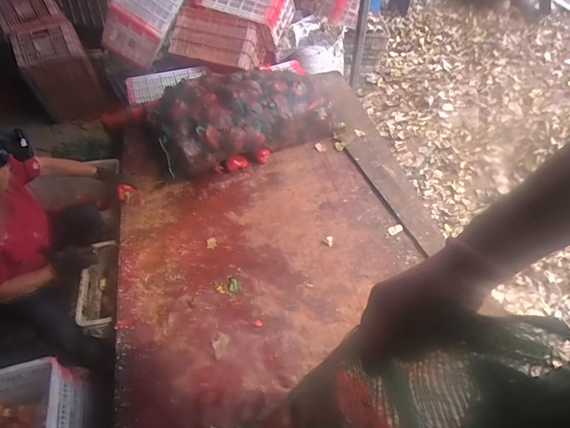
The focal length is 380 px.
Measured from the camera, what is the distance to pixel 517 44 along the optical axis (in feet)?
4.507

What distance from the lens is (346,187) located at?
1.267m

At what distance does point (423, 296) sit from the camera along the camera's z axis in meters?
0.348

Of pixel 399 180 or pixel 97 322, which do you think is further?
pixel 399 180

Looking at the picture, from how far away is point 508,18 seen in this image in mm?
1346

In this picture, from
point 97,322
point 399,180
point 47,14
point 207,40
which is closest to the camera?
point 47,14

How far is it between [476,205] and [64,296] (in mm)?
1401

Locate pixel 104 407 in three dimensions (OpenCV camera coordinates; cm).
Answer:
(-50.1, 53.5, 104.2)

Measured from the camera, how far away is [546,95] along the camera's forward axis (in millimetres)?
1358

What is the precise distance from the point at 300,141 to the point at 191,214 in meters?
0.447

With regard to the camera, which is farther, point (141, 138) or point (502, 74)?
point (502, 74)

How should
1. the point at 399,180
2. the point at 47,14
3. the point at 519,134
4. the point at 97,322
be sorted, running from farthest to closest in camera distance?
the point at 519,134, the point at 399,180, the point at 97,322, the point at 47,14

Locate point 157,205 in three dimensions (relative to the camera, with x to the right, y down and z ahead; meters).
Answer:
(-0.385, -0.025, 1.134)

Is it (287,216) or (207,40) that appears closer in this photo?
(207,40)

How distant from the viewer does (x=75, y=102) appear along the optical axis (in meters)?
1.107

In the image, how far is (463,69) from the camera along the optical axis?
4.735 feet

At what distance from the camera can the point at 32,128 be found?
1.100m

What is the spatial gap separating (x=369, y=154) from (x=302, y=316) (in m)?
0.584

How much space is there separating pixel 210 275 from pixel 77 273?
1.181ft

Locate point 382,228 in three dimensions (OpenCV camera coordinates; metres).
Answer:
(0.311, 0.048, 1.197)

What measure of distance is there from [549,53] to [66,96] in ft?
5.297

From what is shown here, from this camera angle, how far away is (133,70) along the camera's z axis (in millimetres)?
1143

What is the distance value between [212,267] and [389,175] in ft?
2.112
